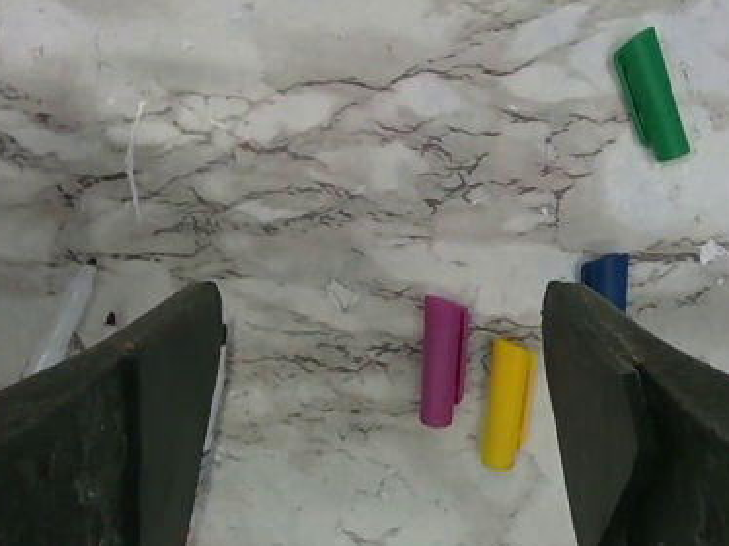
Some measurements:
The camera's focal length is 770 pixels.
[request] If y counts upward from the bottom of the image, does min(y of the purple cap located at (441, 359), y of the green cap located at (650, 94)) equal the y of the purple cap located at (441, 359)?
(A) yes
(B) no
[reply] (A) yes
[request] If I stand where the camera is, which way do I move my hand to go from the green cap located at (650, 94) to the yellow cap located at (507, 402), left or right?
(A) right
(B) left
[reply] (B) left
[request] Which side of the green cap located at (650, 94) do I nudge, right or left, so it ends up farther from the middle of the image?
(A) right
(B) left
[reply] (B) left
